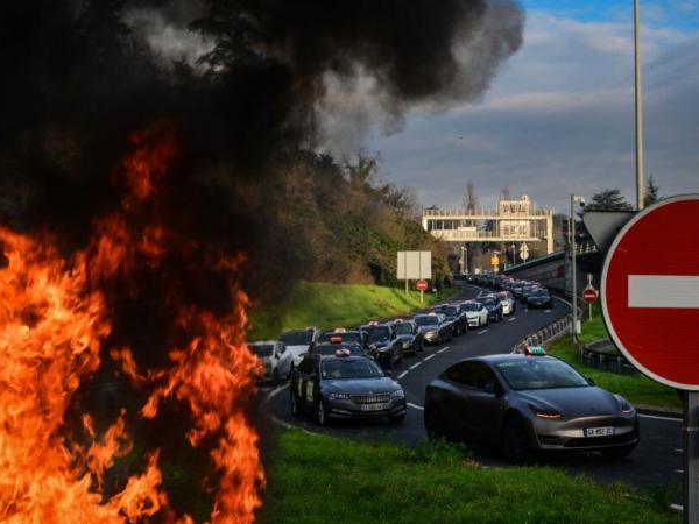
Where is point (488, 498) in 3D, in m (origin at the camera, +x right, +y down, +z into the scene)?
(1.32, 2.24, 8.63)

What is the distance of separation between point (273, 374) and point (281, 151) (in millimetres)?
22255

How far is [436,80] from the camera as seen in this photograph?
6.61 meters

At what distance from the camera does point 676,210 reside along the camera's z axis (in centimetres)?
359

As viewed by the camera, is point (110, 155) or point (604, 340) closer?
point (110, 155)

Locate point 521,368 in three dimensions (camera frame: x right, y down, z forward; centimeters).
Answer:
(260, 161, 1379)

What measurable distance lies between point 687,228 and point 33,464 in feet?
13.8

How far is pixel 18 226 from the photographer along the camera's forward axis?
6059 mm

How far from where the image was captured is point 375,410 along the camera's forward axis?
18808mm

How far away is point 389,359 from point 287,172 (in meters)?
29.3

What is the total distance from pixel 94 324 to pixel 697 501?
13.3 ft

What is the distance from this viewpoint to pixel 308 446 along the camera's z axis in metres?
12.8

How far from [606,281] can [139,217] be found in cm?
353

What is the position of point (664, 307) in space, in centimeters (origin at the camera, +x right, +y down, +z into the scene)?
(122, 18, 352)

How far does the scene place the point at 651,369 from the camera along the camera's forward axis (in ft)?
11.2

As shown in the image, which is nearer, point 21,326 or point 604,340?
point 21,326

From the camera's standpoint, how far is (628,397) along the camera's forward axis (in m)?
22.5

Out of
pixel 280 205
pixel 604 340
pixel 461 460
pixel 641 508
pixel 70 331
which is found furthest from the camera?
pixel 604 340

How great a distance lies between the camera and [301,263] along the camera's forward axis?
8559mm

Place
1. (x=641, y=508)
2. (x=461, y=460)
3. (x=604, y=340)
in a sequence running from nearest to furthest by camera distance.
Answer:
(x=641, y=508) → (x=461, y=460) → (x=604, y=340)

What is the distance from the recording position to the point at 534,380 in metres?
13.4

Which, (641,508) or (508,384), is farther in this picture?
(508,384)

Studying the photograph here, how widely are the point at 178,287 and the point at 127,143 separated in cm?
101
